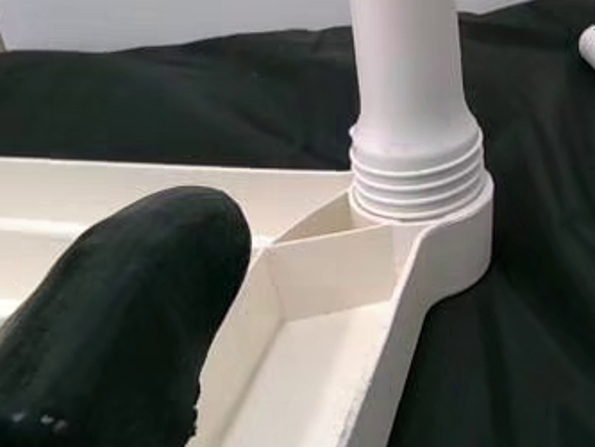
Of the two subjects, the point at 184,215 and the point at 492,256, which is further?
the point at 492,256

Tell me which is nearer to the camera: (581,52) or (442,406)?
(442,406)

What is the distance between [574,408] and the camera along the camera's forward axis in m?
0.223

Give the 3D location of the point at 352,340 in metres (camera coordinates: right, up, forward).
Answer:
(0.020, -0.041, 0.265)

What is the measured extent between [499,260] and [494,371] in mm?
65

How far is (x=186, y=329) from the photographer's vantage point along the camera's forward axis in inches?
3.29

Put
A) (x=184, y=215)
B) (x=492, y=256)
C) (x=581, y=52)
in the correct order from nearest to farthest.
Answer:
(x=184, y=215) < (x=492, y=256) < (x=581, y=52)

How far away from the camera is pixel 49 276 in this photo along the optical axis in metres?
0.080

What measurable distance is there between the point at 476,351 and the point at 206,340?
18.3 centimetres

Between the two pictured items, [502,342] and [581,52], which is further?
[581,52]

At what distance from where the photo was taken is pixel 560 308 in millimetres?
265

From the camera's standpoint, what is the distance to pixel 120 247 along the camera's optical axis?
80mm

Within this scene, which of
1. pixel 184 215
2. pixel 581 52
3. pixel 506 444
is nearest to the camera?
pixel 184 215

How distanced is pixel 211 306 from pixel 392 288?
0.597 ft

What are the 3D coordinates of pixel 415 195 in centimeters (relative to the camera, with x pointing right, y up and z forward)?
(4.0, 1.0, 24.5)

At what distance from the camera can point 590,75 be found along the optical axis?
1.410 feet

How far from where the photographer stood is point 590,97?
0.404m

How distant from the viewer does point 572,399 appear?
0.227 m

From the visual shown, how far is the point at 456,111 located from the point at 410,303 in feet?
0.217

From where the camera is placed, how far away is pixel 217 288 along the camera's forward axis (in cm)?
9.3

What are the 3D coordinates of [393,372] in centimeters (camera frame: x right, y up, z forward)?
(3.0, -4.5, 22.7)
